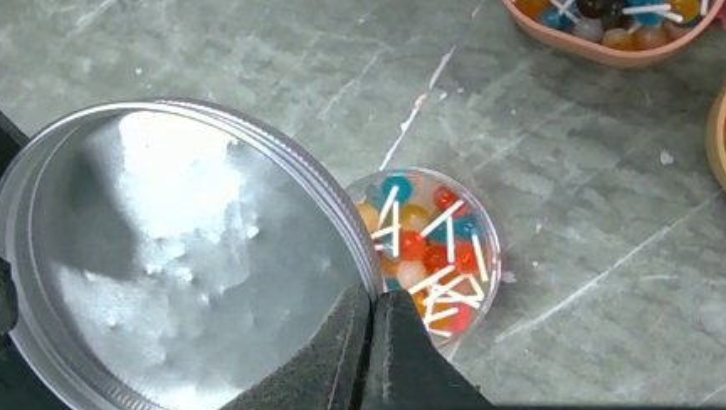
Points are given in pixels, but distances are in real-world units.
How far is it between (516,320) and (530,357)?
0.020 m

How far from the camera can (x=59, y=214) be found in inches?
6.04

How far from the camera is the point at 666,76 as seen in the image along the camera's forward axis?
0.337 meters

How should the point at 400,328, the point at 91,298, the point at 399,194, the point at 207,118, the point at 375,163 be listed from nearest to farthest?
1. the point at 400,328
2. the point at 207,118
3. the point at 91,298
4. the point at 399,194
5. the point at 375,163

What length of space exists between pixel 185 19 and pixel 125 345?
283 millimetres

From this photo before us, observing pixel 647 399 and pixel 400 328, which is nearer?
pixel 400 328

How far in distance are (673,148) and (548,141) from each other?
5.8 centimetres

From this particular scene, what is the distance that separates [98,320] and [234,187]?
0.046m

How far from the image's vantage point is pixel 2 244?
154mm

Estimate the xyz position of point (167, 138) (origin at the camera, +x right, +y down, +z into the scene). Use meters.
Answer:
(-0.038, -0.013, 0.144)

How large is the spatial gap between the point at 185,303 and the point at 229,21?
0.276 m

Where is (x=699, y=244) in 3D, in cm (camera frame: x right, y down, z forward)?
(15.9, 1.9, 33.4)

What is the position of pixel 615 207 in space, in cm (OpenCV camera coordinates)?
(12.2, 0.1, 34.5)

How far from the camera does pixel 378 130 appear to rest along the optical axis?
0.379 meters

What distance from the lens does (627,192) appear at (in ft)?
1.126

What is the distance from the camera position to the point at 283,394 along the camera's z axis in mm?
91

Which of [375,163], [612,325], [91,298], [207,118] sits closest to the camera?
[207,118]

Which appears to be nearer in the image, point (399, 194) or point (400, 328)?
point (400, 328)

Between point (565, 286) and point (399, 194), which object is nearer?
point (399, 194)

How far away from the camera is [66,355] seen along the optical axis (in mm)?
163

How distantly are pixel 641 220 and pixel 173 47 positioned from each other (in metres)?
0.265

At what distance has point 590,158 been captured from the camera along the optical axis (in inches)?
13.70

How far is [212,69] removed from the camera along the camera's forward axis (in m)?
0.405
